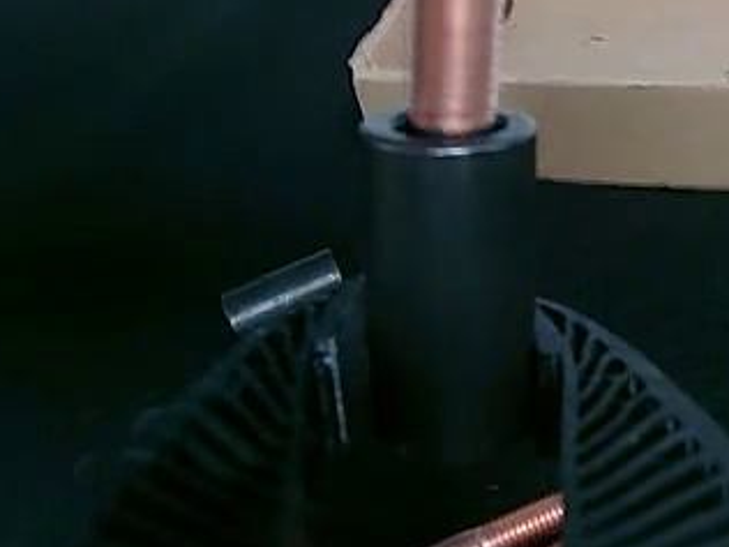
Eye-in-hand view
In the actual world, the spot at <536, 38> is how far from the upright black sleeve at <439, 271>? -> Roughly 30.9 centimeters.
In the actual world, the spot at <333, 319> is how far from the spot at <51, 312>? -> Roughly 25.3 centimeters.
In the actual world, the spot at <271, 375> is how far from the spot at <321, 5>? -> Roughly 37.5 centimeters.
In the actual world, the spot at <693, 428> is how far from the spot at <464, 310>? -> Roughly 2.7 centimeters.
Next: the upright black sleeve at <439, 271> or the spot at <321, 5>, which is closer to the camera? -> The upright black sleeve at <439, 271>, it seems.
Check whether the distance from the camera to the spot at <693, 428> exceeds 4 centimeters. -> Yes.
